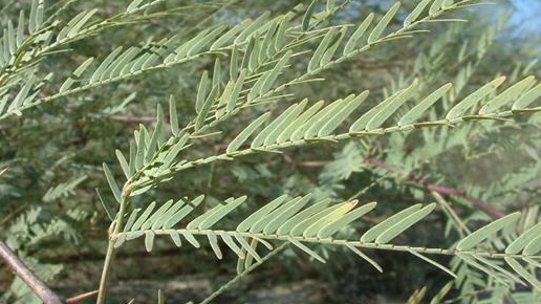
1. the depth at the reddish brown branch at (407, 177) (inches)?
16.9
